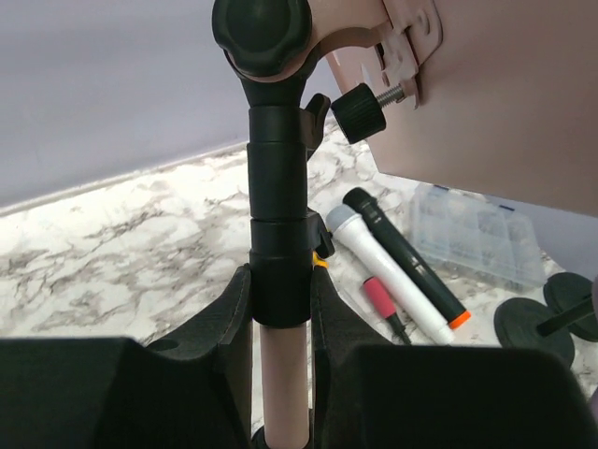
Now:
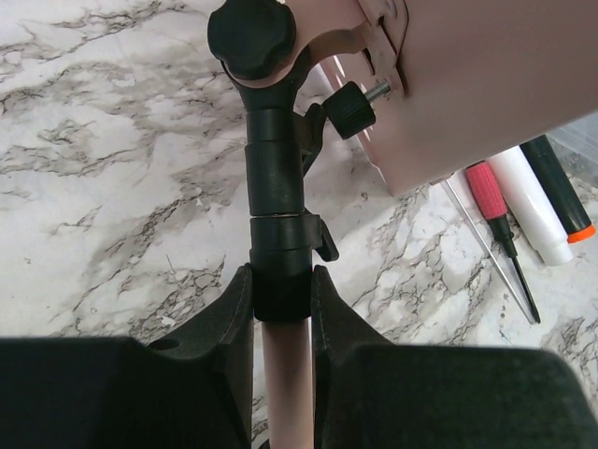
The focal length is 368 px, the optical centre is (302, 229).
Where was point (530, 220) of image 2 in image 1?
[417, 314]
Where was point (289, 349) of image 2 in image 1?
moved
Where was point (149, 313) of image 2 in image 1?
hidden
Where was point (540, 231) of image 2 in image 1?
[425, 321]
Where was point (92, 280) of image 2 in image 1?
hidden
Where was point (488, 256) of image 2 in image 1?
hidden
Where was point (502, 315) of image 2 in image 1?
hidden
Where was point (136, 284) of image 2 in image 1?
hidden
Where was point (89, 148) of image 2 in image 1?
[101, 305]
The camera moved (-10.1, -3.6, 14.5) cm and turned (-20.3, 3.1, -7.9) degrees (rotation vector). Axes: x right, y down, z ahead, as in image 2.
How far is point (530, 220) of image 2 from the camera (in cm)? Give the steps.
In image 1: (417, 314)
Lens distortion: small
Corrected for the turn = (417, 314) rotated by (20.3, -3.1, 7.9) degrees = (390, 195)
Disparity in x = 390 − 530 = -140 px
Pixels from centre = 390 − 302 = 88 px
Depth = (focal length × move right − pixels from centre × move ahead) ÷ disparity = (368 × (-10.1) − 88 × 14.5) ÷ (-140) = (-3716.8 − 1276) ÷ (-140) = -4992.8 ÷ (-140) = 35.7 cm
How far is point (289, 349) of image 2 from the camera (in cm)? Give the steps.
In image 1: it moved, so can't triangulate
Estimated depth ≈ 14.0 cm
